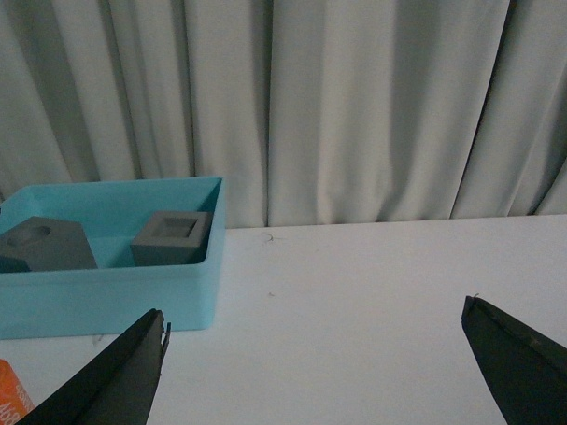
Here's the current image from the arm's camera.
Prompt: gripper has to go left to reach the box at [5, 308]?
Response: Yes

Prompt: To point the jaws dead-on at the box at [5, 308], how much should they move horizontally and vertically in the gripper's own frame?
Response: Left: 29.9cm, then down: 21.0cm

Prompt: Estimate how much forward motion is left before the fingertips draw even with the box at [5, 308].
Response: 23.0cm

